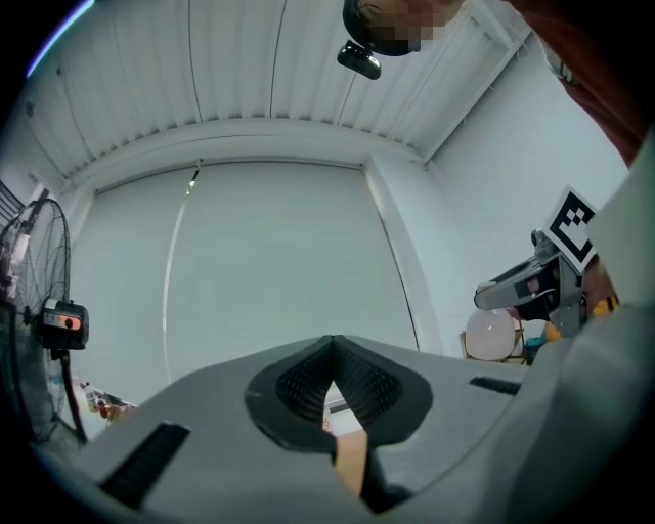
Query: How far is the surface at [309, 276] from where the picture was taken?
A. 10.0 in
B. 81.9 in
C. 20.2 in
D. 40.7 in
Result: D. 40.7 in
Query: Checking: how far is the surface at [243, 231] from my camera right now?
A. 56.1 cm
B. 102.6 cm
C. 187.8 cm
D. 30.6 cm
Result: B. 102.6 cm
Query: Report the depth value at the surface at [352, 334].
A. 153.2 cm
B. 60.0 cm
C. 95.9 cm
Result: C. 95.9 cm
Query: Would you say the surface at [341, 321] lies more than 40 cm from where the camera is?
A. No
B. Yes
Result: B. Yes
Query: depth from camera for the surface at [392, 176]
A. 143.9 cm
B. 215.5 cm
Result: A. 143.9 cm
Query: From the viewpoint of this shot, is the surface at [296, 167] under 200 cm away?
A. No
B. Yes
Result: B. Yes
